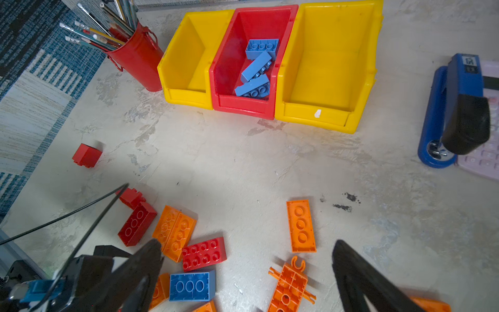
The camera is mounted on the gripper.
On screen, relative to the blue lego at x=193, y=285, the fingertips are higher.
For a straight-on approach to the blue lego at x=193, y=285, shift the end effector 7.5 centimetres to the left and 18.4 centimetres down.
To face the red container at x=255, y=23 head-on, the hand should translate 2.2 centimetres to the right and 14.5 centimetres up.
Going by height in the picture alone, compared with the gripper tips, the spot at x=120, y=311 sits lower.
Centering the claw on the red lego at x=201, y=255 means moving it 6.6 centimetres to the left and 16.1 centimetres down.
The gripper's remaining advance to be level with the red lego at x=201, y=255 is 11.2 centimetres.
